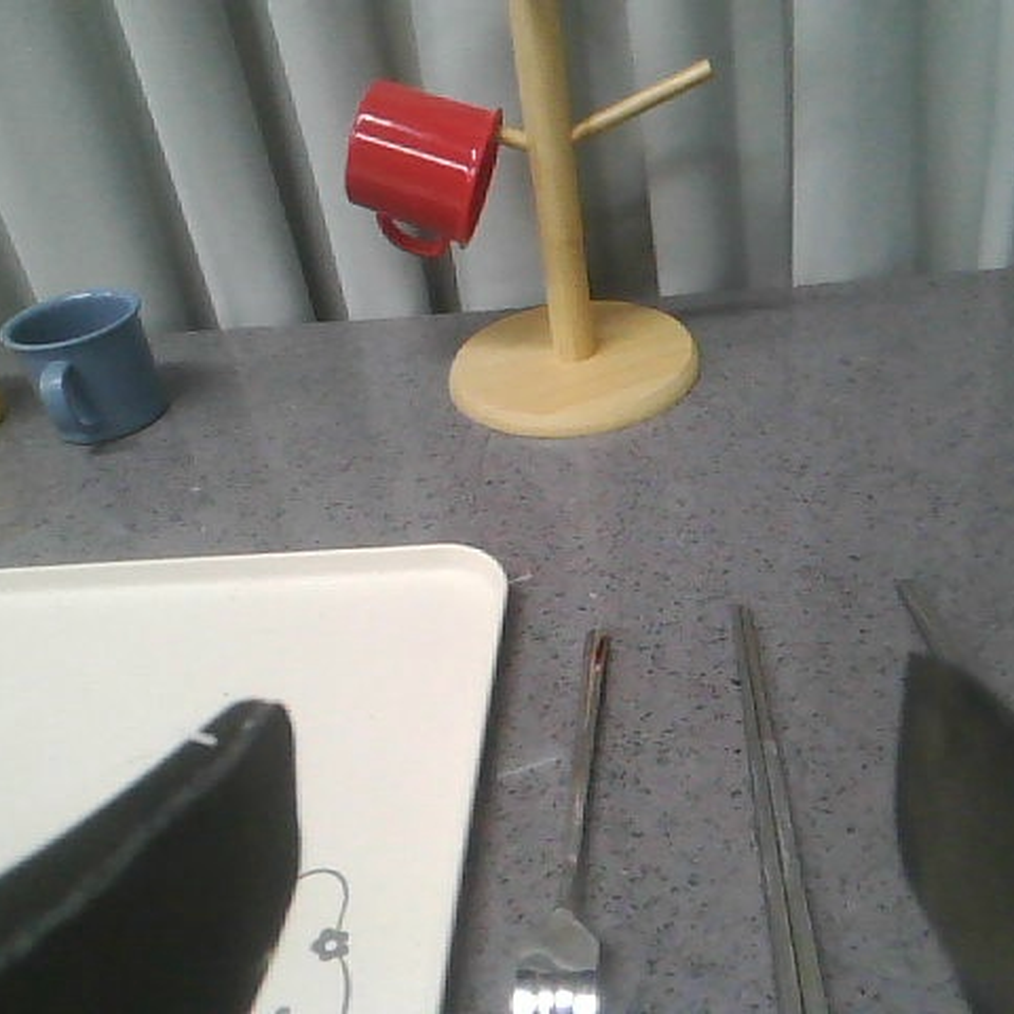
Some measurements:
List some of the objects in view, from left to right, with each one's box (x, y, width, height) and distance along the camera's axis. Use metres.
- blue mug: [0, 289, 169, 155], 0.580 m
- red mug: [346, 80, 157, 178], 0.524 m
- wooden mug tree: [450, 0, 262, 437], 0.608 m
- fork: [511, 630, 100, 384], 0.317 m
- metal chopstick: [731, 604, 99, 410], 0.318 m

